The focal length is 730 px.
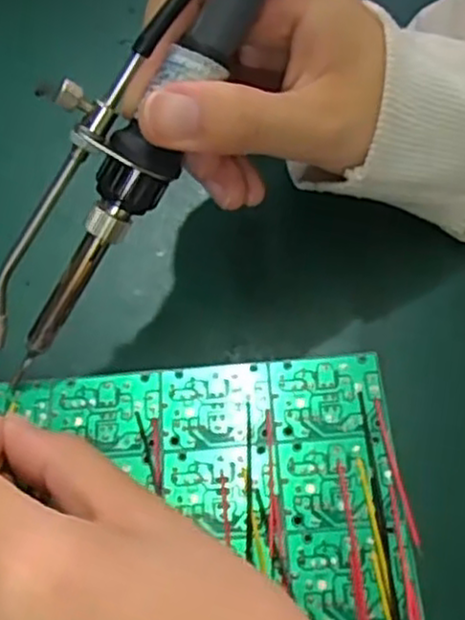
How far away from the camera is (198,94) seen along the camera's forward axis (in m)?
0.190

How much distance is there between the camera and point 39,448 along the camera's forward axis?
0.211m

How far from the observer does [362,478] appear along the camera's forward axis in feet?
0.739

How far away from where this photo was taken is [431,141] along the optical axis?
0.738ft

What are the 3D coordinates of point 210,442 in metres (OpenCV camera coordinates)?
(-0.007, 0.040, 0.232)

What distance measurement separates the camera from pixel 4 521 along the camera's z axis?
0.165 m

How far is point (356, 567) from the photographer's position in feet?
0.711

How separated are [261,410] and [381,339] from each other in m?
0.052

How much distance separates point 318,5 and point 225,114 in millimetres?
45

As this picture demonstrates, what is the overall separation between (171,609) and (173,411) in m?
0.079

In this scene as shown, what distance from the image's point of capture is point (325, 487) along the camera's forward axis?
0.225 metres

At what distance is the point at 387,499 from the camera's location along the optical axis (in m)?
0.223

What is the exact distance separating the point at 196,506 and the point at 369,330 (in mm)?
84

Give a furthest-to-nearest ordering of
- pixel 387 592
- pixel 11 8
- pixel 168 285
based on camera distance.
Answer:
pixel 11 8 → pixel 168 285 → pixel 387 592

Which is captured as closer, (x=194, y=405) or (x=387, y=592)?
(x=387, y=592)

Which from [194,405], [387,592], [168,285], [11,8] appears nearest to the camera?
[387,592]

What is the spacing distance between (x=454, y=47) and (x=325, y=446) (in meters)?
0.142

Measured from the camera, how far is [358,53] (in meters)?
0.210

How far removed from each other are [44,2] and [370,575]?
275 millimetres

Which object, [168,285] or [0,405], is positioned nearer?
[0,405]

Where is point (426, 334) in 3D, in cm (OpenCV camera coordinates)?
(6.7, 0.8, 25.6)

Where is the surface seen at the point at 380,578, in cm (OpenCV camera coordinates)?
(4.1, 7.4, 21.5)

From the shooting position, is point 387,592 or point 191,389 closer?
point 387,592
